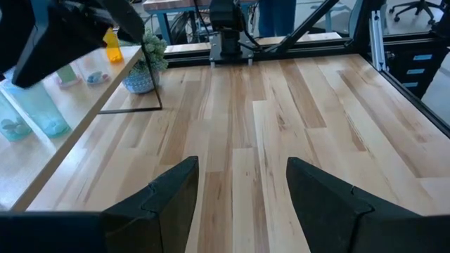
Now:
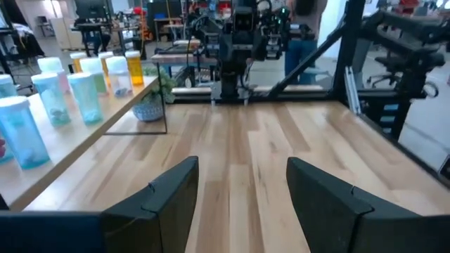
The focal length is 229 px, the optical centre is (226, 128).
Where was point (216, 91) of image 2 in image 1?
[216, 49]
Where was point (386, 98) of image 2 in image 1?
[418, 45]
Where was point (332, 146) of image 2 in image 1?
[350, 119]
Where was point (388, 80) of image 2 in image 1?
[415, 9]
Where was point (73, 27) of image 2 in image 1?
out of view
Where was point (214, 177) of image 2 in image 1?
[215, 166]
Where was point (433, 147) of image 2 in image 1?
out of view
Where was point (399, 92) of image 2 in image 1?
[435, 37]
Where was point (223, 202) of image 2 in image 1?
[226, 199]
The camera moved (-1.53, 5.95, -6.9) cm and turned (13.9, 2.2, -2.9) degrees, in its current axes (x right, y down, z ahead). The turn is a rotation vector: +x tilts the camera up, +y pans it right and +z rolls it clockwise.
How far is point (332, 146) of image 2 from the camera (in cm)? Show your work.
In image 1: (350, 119)
Lens distortion: small
Without the rotation = (350, 119) rotated by (-13.9, -2.2, 2.9) degrees = (340, 181)
Disparity in y = 181 - 146 = 35 px
Pixels from centre = 181 - 128 = 53 px
Depth = (focal length * move down - pixels from centre * move ahead) / disparity = (229 * 5.95 - 53 * (-6.9)) / 35 = (1362.55 - (-365.7)) / 35 = 1728.25 / 35 = 49.4 cm
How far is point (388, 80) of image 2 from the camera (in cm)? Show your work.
In image 1: (415, 9)
Lens distortion: small
Without the rotation = (415, 9) rotated by (-13.9, -2.2, 2.9) degrees = (390, 83)
Disparity in y = 83 - 80 = 3 px, too small to triangulate
Depth ~ 384.5 cm
